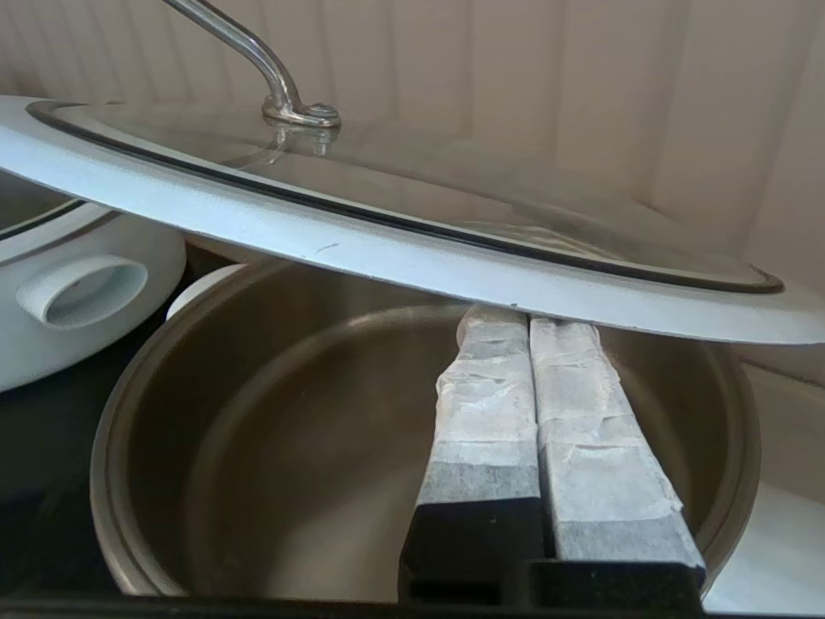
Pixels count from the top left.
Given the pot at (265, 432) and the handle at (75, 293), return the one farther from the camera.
The handle
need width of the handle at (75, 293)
4.9 centimetres
